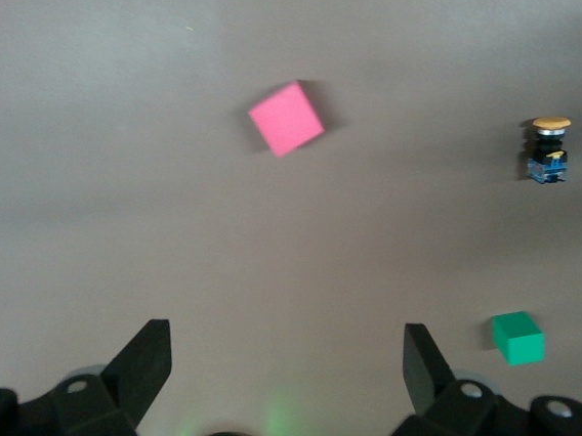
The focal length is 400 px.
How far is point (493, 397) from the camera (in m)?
0.102
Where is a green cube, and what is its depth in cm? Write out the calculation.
Pixel: (517, 336)
Edges: (515, 312), (522, 364)
Size in the image = √((522 - 515)² + (364 - 312)²) = 52 px
True size ≈ 7.1 cm
Distance from the camera = focal length · true size / size in the image = 400 · 7.1 / 52 = 54.6 cm
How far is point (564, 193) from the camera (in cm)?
52.6
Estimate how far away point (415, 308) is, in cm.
58.6
